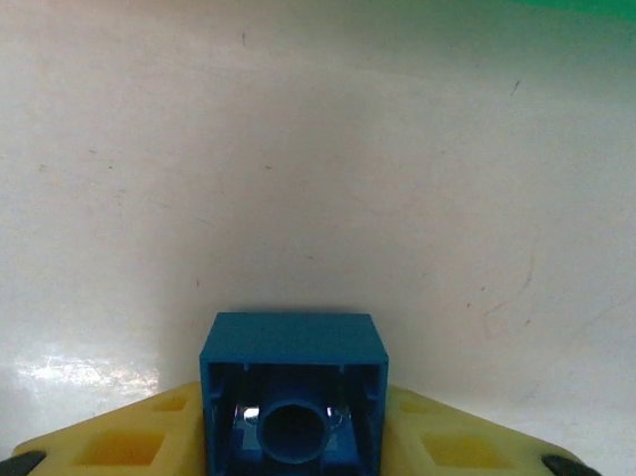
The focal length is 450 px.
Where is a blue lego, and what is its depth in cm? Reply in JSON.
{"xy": [295, 382], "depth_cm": 8.0}
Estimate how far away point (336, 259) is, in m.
0.093
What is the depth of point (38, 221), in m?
0.092
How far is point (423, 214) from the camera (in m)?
0.091
